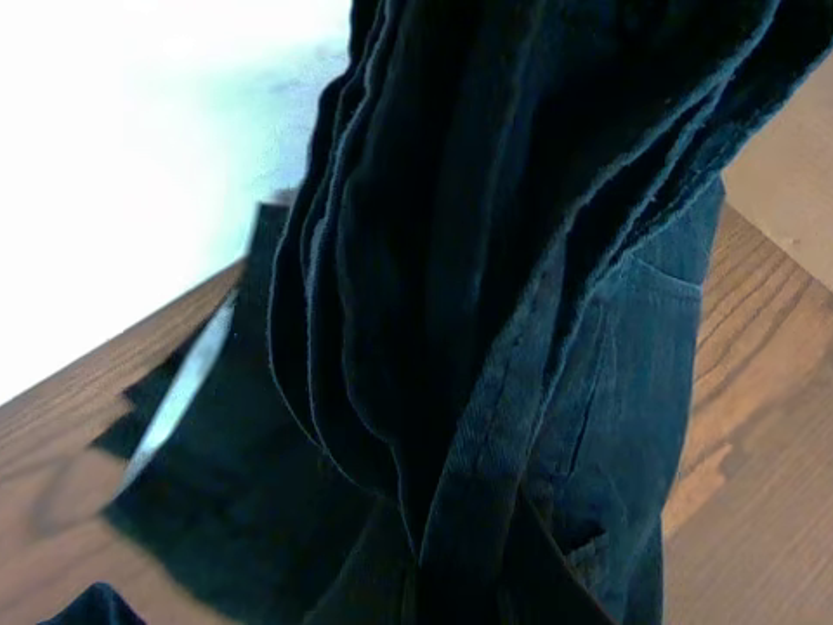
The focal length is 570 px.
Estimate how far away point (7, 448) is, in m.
0.384
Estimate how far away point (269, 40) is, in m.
0.314
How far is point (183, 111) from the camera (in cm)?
31.3
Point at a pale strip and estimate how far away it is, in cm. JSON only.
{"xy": [188, 382], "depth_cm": 39.7}
